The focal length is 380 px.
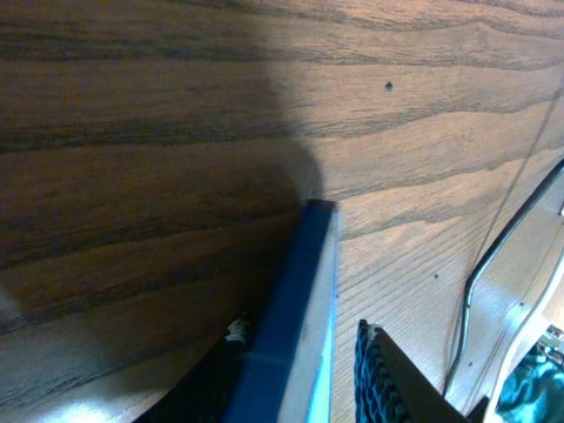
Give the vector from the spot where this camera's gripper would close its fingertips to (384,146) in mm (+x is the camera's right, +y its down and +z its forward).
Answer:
(23, -52, 11)

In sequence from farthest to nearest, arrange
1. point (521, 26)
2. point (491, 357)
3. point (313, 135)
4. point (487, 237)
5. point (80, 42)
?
1. point (491, 357)
2. point (487, 237)
3. point (521, 26)
4. point (313, 135)
5. point (80, 42)

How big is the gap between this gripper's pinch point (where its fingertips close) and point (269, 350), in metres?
0.04

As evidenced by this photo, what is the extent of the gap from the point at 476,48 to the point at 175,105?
100mm

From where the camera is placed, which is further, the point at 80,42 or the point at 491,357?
the point at 491,357

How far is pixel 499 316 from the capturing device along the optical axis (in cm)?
32.8

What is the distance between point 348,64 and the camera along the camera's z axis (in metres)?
0.08

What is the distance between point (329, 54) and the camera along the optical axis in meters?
0.08

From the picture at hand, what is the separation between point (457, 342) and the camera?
0.27m

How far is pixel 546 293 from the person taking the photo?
1.141 feet

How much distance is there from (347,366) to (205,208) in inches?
4.29

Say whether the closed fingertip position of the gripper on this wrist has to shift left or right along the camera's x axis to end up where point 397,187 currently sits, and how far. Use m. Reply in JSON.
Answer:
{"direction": "right", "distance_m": 0.031}

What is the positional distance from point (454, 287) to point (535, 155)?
85mm

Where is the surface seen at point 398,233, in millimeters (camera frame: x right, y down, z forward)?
(42, 8, 134)

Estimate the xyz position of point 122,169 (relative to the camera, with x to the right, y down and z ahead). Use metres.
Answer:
(-0.025, -0.007, 0.063)

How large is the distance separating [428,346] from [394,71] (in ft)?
0.59

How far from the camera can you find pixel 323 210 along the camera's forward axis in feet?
0.31

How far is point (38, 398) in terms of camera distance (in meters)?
0.07

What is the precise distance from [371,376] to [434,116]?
0.261 ft

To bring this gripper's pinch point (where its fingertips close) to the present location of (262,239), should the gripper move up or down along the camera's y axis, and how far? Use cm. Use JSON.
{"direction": "up", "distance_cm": 2.7}

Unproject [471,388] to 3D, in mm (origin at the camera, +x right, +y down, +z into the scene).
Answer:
(203, 189, 392)

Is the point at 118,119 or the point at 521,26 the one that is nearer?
the point at 118,119

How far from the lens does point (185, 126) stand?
67mm

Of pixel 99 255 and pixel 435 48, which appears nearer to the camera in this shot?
pixel 99 255

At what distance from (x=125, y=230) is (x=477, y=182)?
5.82 inches

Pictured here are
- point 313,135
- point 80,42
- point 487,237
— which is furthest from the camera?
point 487,237

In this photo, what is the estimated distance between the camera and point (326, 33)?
7.7cm
